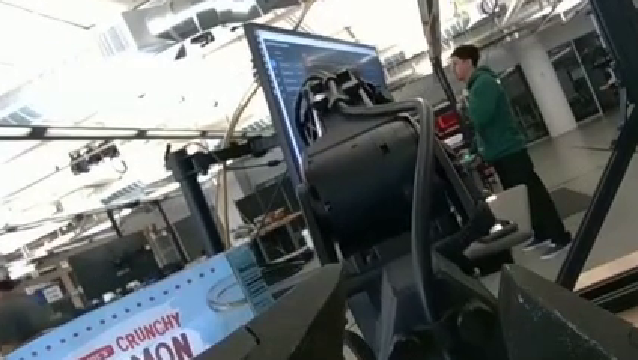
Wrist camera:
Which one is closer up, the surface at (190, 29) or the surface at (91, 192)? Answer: the surface at (190, 29)
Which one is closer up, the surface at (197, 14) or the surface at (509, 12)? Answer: the surface at (197, 14)
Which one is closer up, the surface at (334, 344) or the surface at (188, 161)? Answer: the surface at (334, 344)
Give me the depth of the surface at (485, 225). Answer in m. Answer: 0.21m
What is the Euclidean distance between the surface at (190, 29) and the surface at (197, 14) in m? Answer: 0.13m
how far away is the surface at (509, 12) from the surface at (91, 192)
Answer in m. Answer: 4.54m
